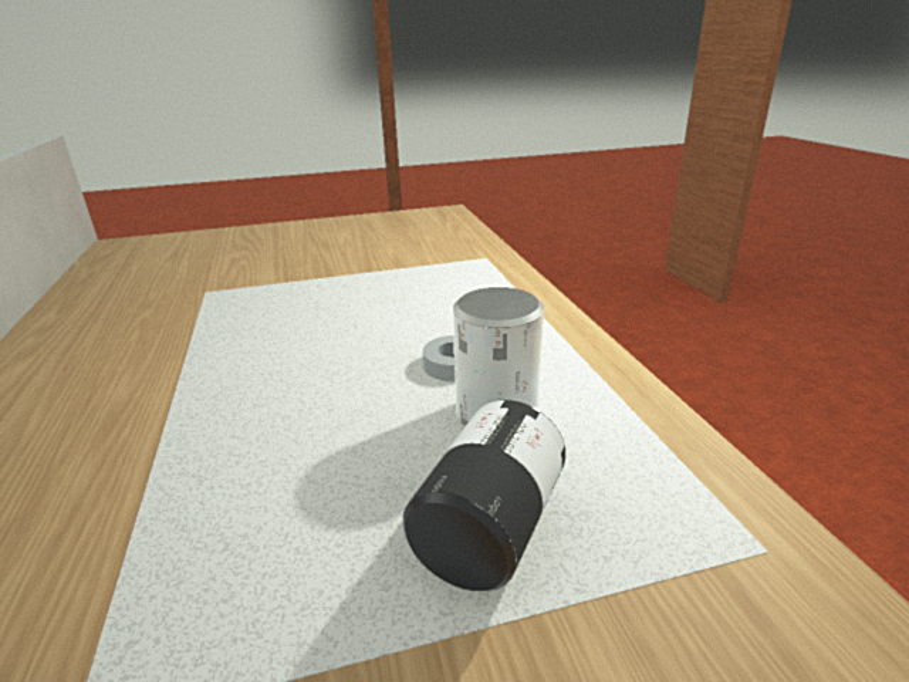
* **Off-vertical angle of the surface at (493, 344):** 0 deg
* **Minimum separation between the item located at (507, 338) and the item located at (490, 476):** 37 mm
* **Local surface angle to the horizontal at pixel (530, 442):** 34 deg
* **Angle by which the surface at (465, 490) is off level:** 5 deg
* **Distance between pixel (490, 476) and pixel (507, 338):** 131 mm
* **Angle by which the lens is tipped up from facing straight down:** 62 deg
